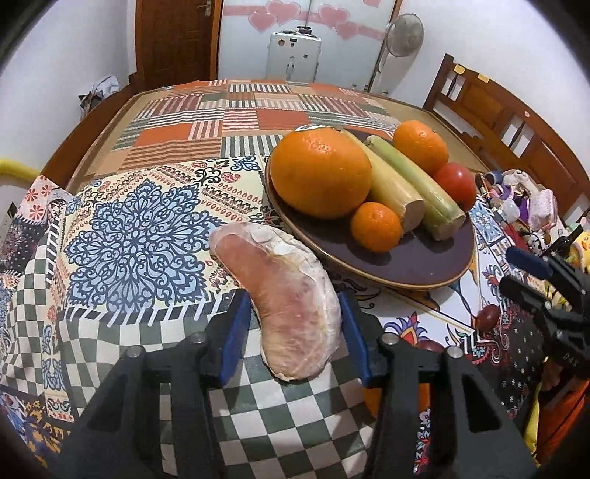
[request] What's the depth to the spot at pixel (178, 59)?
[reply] 158.3 cm
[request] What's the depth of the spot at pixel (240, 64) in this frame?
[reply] 145.8 cm
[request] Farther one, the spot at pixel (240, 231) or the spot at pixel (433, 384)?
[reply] The spot at pixel (240, 231)
